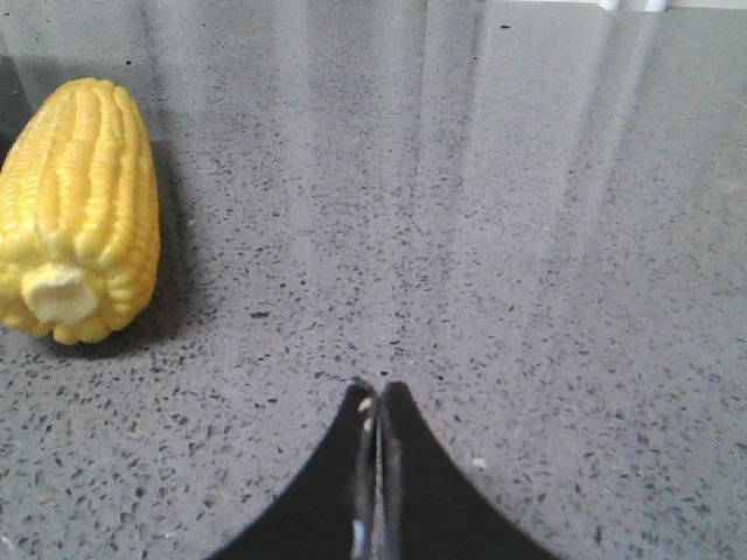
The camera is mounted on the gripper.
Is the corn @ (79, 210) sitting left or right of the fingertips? left
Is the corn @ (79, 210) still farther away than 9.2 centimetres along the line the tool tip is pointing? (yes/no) no
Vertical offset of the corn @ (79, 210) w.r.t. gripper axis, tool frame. 2.8 centimetres up
